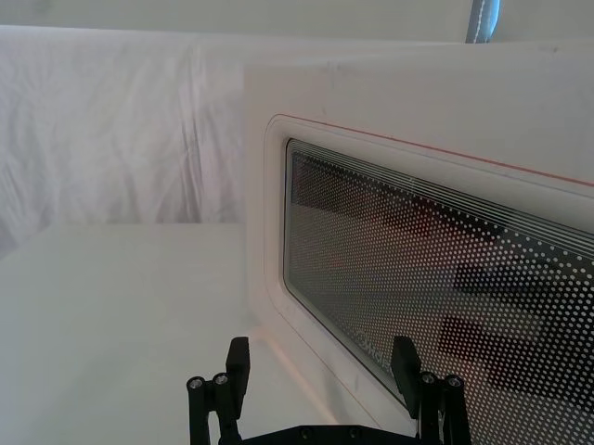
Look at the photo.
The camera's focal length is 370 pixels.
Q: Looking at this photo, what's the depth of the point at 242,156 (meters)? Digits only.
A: 0.667
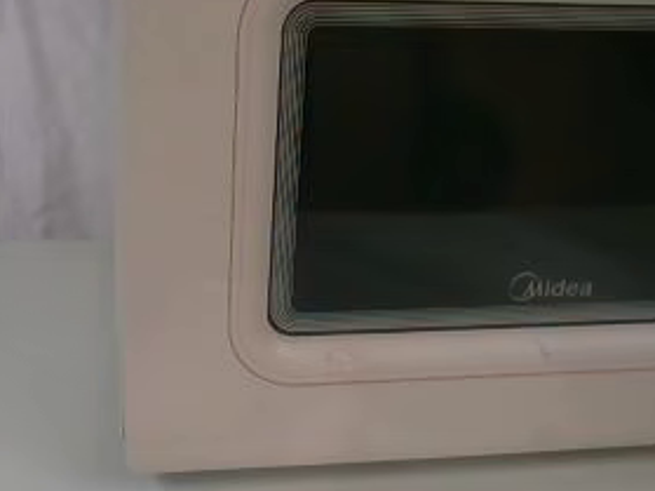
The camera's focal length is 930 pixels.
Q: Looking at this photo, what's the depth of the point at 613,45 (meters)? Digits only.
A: 0.342
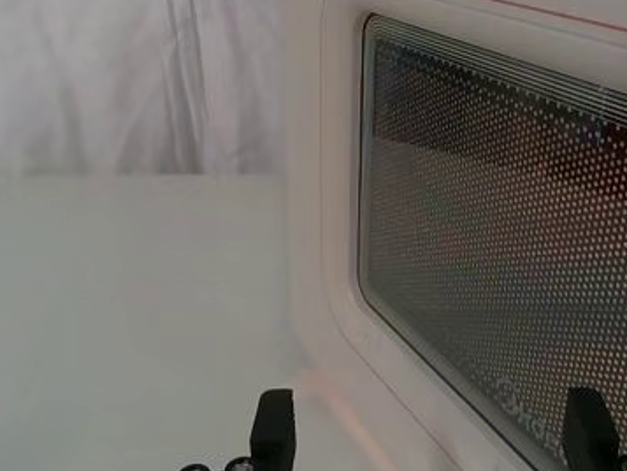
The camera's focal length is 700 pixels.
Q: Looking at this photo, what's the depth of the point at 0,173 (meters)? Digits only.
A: 0.713
